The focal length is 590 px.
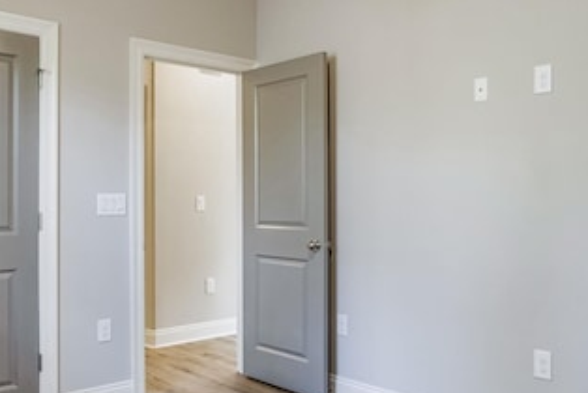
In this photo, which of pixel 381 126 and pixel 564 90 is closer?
pixel 564 90

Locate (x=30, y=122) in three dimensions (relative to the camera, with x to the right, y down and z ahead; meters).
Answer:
(-1.41, -0.39, 3.17)

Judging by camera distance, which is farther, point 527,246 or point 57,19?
point 57,19

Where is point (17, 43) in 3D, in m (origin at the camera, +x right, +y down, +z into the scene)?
(-1.46, -0.80, 3.14)

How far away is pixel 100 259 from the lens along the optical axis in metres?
3.42

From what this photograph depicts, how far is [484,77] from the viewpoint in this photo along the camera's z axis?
2.93 meters

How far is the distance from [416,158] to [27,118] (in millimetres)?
2099

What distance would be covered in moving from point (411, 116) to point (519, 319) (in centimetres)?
120

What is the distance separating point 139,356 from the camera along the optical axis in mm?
3551

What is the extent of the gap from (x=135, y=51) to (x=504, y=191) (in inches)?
89.4

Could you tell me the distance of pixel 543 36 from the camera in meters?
2.73

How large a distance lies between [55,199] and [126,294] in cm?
70

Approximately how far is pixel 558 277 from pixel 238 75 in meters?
2.50

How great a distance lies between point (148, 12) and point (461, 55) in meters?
1.91

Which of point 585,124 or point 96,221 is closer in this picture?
point 585,124

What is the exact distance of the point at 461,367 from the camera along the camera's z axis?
9.79 feet

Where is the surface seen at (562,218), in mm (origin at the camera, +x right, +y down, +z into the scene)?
(1203, 99, 2639)

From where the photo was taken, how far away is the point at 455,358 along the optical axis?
9.88 ft

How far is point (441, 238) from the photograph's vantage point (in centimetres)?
308

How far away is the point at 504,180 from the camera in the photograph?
2.83 meters

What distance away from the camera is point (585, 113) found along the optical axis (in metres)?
2.58
